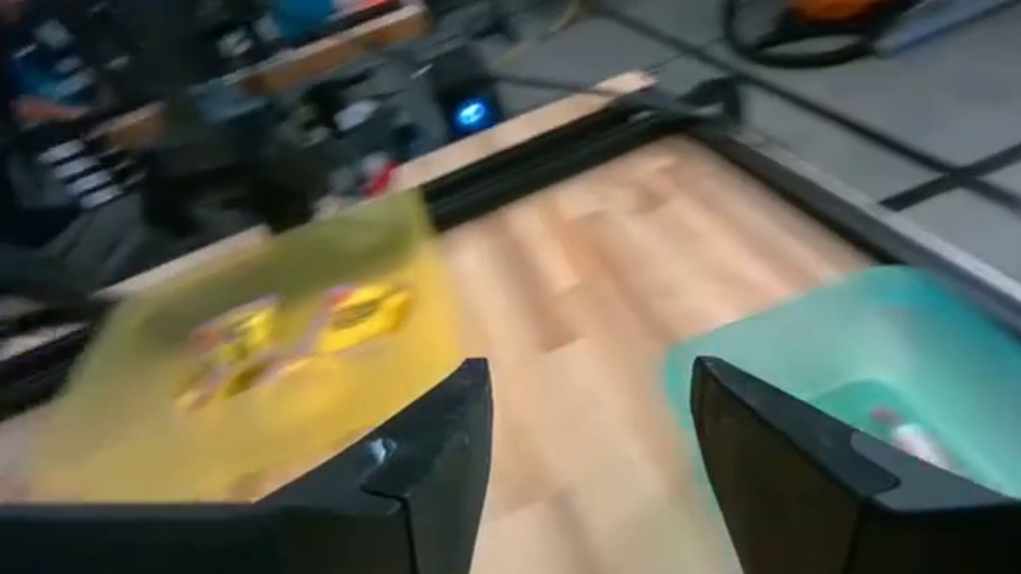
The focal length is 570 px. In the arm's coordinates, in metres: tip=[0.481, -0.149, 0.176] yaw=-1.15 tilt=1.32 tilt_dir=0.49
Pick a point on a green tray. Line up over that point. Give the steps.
Green tray: at (879, 341)
Going straight down, the gripper lands: below the image
Error right in the image ≈ 0.118 m
Error up in the image ≈ 0.134 m
Image right, in the arm's axes = (cos(yaw), sin(yaw)) = (cos(-1.15), sin(-1.15)) = (0.408, -0.913)
Image up, in the arm's axes = (-sin(yaw), cos(yaw)) = (0.913, 0.408)
Move = error right × image right + error up × image up = 0.118 × (0.408, -0.913) + 0.134 × (0.913, 0.408) = (0.170, -0.053) m
Target = tip + move = (0.481, -0.149) + (0.170, -0.053) = (0.651, -0.202) m
Length of the move = √(0.170² + (-0.053)²) = 0.178 m
Lined up to begin with (within 0.02 m)? 0.178 ≥ 0.02, so no
